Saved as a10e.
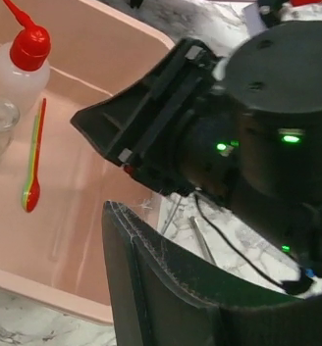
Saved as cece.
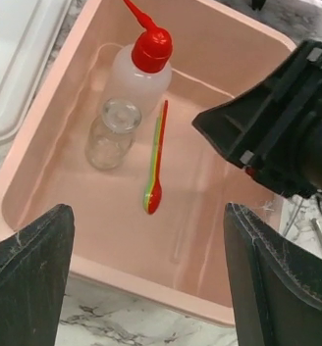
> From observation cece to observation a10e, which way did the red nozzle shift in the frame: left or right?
Left.
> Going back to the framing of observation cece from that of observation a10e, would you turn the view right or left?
Left.
